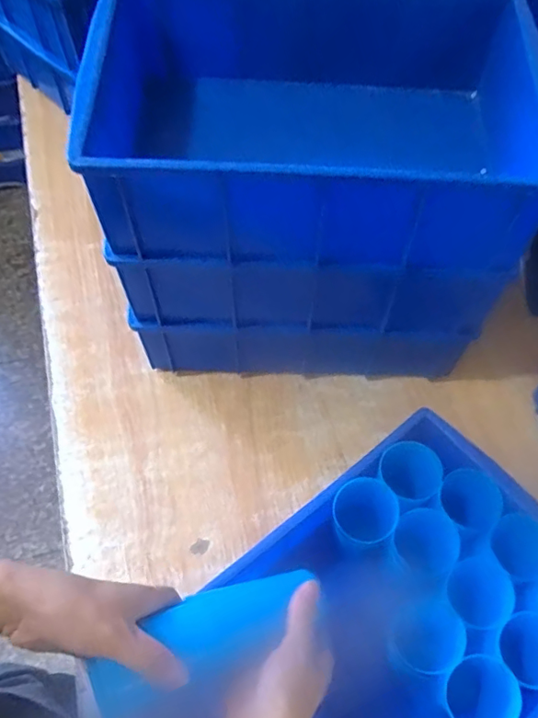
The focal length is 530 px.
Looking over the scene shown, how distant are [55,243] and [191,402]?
322 millimetres

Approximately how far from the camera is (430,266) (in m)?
0.527

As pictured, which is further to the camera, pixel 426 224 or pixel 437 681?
pixel 426 224

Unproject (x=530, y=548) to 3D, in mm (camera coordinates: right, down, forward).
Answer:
(248, 180, 470)

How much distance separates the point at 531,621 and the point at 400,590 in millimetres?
118

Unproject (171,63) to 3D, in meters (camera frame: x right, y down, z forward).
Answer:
(-0.105, -0.315, 0.655)

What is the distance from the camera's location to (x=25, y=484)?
55.71 inches

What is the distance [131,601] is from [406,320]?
0.402m

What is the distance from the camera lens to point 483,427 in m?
0.655

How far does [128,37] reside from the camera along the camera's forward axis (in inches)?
24.56

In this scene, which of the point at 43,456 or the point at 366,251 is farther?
the point at 43,456

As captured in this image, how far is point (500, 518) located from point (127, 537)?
39.6 cm

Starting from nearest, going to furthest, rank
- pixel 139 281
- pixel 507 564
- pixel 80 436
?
pixel 507 564, pixel 139 281, pixel 80 436

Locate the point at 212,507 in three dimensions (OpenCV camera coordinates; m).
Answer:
(-0.064, 0.171, 0.590)

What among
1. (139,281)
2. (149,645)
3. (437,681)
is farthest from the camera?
(139,281)

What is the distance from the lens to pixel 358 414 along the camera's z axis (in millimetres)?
662

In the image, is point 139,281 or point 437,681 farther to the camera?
point 139,281

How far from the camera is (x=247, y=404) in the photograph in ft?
2.208

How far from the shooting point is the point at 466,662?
1.360 ft

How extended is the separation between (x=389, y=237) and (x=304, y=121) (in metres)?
0.316

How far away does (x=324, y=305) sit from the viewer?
572 mm

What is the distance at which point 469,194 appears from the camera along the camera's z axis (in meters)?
0.462

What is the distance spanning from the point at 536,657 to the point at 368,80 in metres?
0.663
